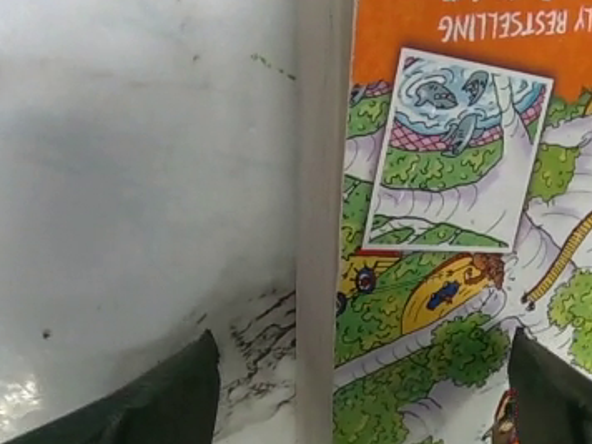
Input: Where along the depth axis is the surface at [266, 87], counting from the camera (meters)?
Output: It's 0.145m away.
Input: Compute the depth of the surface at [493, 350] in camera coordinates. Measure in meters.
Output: 0.146m, roughly.
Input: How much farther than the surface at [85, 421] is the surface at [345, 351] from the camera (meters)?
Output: Close to 0.032m.
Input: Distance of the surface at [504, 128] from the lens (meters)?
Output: That's 0.130m.
